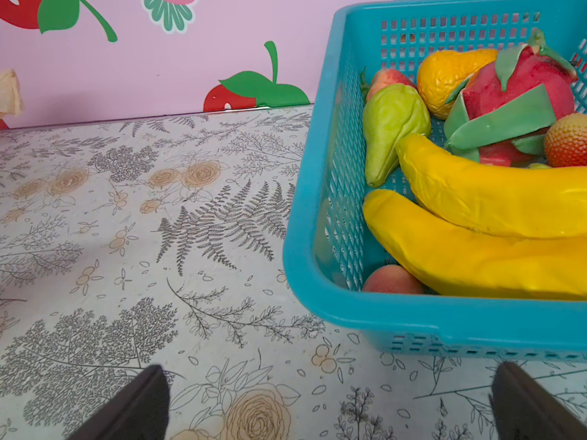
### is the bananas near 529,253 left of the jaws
No.

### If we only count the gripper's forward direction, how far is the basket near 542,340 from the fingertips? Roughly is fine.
It's 0.02 m.

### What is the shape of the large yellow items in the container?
Long and gently curved

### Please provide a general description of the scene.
A blue basket holding assorted artificial-looking fruit, including yellow bananas and a pink dragon fruit, rests on a pale surface printed with botanical drawings. Behind it is a pink backdrop decorated with fruit illustrations. Two dark, blurred shapes appear at the bottom edge of the view.

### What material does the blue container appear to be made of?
Plastic

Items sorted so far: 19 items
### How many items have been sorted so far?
19 items

